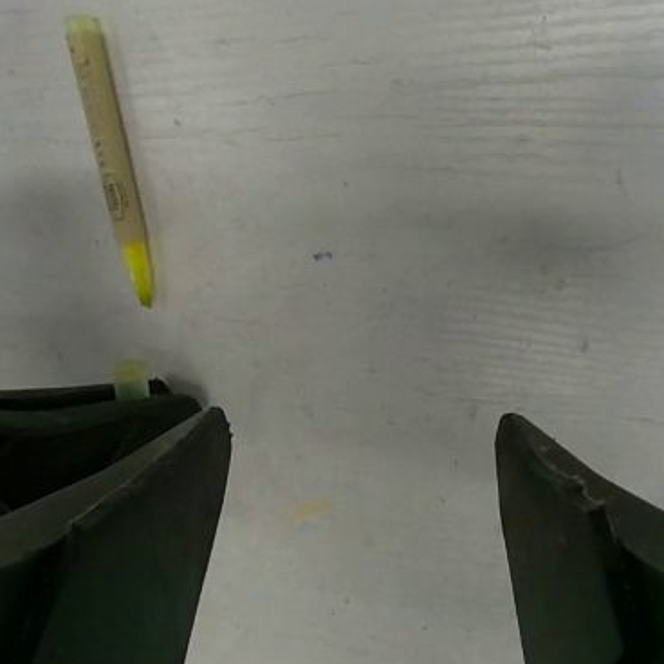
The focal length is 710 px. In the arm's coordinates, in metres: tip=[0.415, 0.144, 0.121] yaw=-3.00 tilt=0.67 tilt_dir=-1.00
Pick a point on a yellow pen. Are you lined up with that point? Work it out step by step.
Yellow pen: at (83, 29)
Where the gripper would land if lowered straight down: (468, 316)
Gap right in the picture ≈ -0.140 m
Gap up in the picture ≈ 0.096 m
Picture right, in the arm's axes = (cos(yaw), sin(yaw)) = (cos(-3.00), sin(-3.00)) = (-0.990, -0.141)
Picture up, in the arm's axes = (-sin(yaw), cos(yaw)) = (0.141, -0.990)
Move = gap right × picture right + gap up × picture up = -0.140 × (-0.990, -0.141) + 0.096 × (0.141, -0.990) = (0.152, -0.075) m
Target = tip + move = (0.415, 0.144) + (0.152, -0.075) = (0.567, 0.069) m
Distance to move = √(0.152² + (-0.075)²) = 0.169 m
Lined up (within 0.02 m)? 0.169 ≥ 0.02, so no
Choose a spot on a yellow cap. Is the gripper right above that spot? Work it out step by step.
Yellow cap: at (139, 264)
Where the gripper would land if lowered straight down: (468, 316)
Gap right in the picture ≈ -0.128 m
Gap up in the picture ≈ 0.012 m
Picture right, in the arm's axes = (cos(yaw), sin(yaw)) = (cos(-3.00), sin(-3.00)) = (-0.990, -0.141)
Picture up, in the arm's axes = (-sin(yaw), cos(yaw)) = (0.141, -0.990)
Move = gap right × picture right + gap up × picture up = -0.128 × (-0.990, -0.141) + 0.012 × (0.141, -0.990) = (0.128, 0.006) m
Target = tip + move = (0.415, 0.144) + (0.128, 0.006) = (0.543, 0.150) m
Distance to move = √(0.128² + 0.006²) = 0.128 m
Lined up (within 0.02 m)? 0.128 ≥ 0.02, so no
